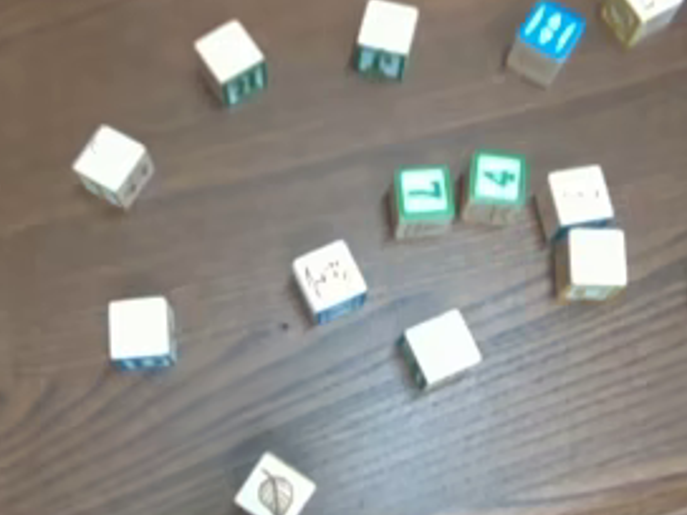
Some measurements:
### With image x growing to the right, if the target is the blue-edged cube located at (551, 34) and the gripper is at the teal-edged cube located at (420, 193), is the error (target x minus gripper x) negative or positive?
positive

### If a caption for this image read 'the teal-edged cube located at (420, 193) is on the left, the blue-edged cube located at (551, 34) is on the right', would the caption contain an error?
no

